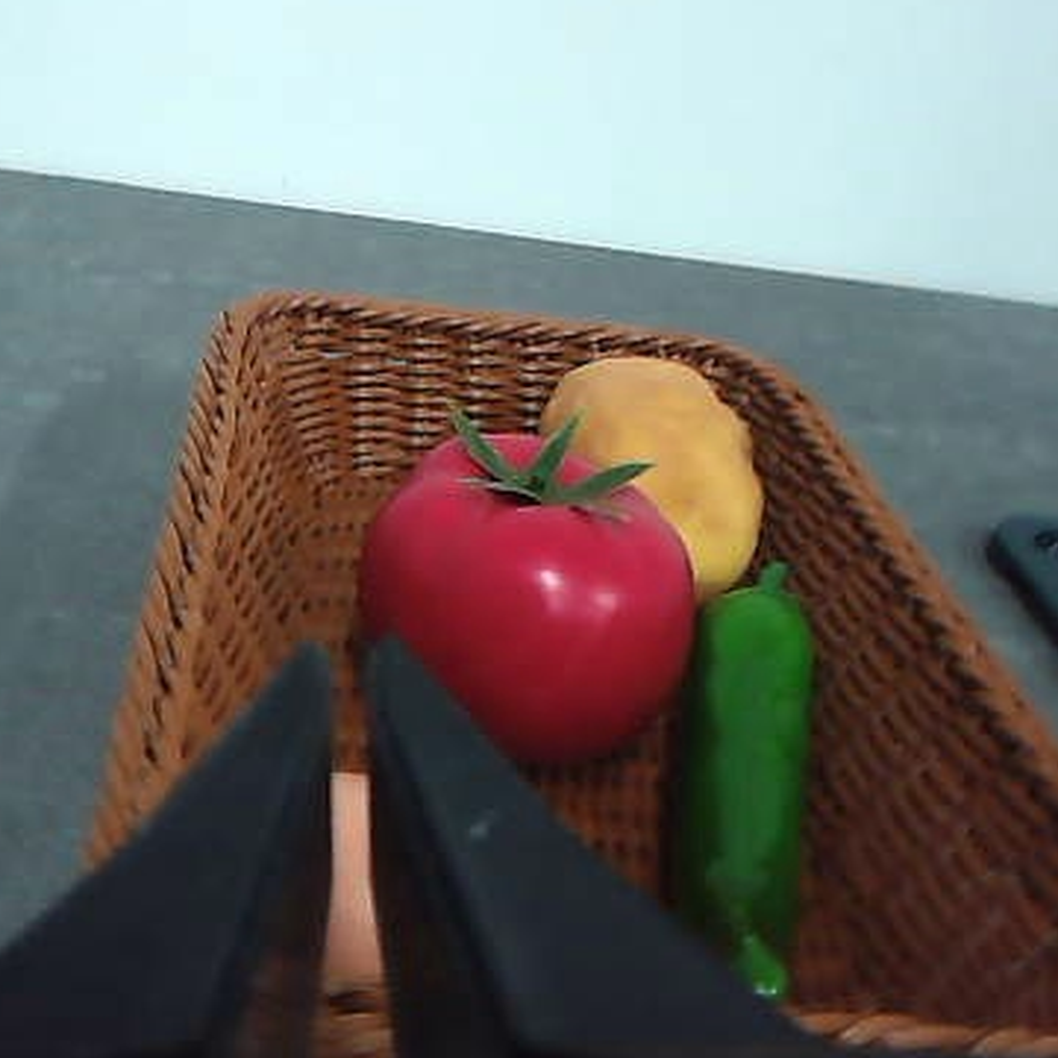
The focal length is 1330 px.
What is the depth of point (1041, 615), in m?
0.451
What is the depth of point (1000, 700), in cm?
29.2
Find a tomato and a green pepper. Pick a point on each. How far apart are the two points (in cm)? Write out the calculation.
Tomato: pixel (542, 595), depth ~ 29.7 cm
Green pepper: pixel (736, 800), depth ~ 29.8 cm
Difference across the image ~ 6.3 cm
Depth difference = 29.8 - 29.7 = 0.1 cm
Straight-line distance = sqrt(difference across the image**2 + depth difference**2) = sqrt(6.3**2 + 0.1**2) = 6.3 cm
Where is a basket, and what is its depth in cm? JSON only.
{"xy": [985, 915], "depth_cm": 26.9}
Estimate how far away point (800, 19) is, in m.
0.694
